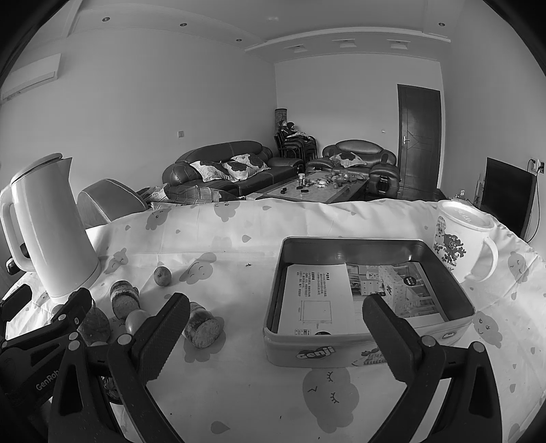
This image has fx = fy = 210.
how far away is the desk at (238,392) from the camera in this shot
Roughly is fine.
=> I'd say 13 cm.
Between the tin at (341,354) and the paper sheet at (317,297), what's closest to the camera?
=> That would be the tin.
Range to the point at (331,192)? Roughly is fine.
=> It's 171 cm away.
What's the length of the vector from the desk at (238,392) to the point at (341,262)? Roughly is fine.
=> Close to 21 cm.
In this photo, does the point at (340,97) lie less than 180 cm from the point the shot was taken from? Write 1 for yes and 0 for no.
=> 0
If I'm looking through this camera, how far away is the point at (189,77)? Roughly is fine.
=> That's 223 cm.
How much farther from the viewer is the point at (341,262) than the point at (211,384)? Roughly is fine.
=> About 14 cm further away.
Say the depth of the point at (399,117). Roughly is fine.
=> Maybe 307 cm.
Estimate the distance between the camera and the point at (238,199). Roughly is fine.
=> The point at (238,199) sits about 164 cm away.
